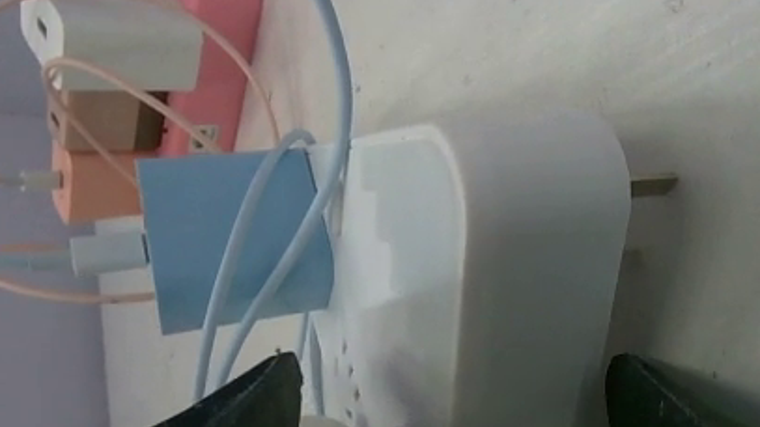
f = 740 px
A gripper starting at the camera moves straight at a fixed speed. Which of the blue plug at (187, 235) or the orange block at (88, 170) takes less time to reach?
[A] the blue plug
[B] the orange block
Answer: A
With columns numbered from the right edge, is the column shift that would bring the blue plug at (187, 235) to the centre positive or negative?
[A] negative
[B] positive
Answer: A
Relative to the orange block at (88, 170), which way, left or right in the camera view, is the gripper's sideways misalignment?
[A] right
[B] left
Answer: A
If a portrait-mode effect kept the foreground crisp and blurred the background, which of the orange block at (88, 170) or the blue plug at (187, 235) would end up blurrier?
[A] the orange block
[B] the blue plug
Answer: A
